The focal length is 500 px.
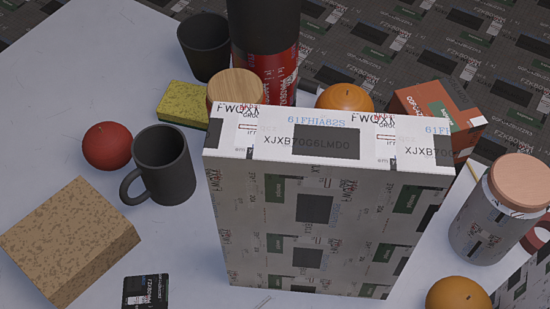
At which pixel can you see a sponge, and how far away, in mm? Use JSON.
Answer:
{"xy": [184, 105], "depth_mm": 728}

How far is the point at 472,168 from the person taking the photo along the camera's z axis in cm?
69.1

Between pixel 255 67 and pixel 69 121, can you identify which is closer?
pixel 255 67

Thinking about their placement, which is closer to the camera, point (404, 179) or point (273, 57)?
point (404, 179)

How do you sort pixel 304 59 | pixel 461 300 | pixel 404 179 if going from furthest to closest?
1. pixel 304 59
2. pixel 461 300
3. pixel 404 179

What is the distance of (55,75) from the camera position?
31.33 inches

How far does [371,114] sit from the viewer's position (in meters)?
0.393

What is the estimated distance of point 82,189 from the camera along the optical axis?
2.046ft

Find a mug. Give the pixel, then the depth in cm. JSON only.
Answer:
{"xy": [164, 179], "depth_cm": 60.8}

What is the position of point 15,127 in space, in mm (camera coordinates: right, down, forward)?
(-379, -39, 737)

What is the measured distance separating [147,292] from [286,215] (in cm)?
25.3

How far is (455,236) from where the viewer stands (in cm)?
60.7

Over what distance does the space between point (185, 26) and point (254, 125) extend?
41.7 cm

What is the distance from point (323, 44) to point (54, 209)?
4.116 feet

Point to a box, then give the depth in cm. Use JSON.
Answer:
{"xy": [69, 241], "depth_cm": 58.4}

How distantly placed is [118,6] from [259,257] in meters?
0.580

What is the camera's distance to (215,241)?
2.085 feet

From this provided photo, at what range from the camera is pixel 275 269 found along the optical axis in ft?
1.789

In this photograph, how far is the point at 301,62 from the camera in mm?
1654

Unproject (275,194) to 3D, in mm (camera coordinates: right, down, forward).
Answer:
(0, 33, 410)

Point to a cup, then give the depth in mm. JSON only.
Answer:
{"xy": [205, 37], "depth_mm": 786}
